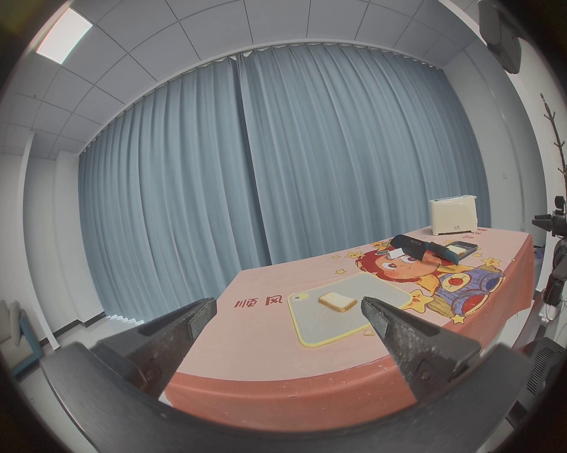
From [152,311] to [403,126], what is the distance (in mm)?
3437

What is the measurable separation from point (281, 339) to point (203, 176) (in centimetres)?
132.9

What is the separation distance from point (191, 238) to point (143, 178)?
0.86 m

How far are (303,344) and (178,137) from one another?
173.6 centimetres

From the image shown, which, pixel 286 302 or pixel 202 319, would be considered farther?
pixel 286 302

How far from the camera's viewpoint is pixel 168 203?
1224 mm

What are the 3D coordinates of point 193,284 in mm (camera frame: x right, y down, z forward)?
(-855, 557, 1291)

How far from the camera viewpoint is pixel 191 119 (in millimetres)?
1151

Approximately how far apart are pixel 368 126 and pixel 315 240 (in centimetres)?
115.4

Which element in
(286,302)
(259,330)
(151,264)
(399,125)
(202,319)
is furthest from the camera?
(151,264)

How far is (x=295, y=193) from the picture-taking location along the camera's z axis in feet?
4.01

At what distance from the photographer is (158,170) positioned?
119.6 cm

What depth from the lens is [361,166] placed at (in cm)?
116.8

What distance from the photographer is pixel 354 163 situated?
1.16 meters

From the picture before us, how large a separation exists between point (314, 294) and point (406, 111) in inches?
77.86

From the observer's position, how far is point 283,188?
1.19m

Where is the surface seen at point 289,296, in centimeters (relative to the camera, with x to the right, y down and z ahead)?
(1.7, 19.6, 40.7)

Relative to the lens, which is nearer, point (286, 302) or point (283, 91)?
point (286, 302)

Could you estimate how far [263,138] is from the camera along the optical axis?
3.834 feet

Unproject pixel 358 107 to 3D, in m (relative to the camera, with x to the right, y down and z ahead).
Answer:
(0.701, -1.116, 1.119)

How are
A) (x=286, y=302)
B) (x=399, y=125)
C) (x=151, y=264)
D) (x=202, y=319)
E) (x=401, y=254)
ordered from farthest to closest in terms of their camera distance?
(x=151, y=264) → (x=399, y=125) → (x=401, y=254) → (x=286, y=302) → (x=202, y=319)

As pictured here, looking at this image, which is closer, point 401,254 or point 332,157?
point 401,254

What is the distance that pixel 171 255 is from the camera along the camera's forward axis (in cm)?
126.8
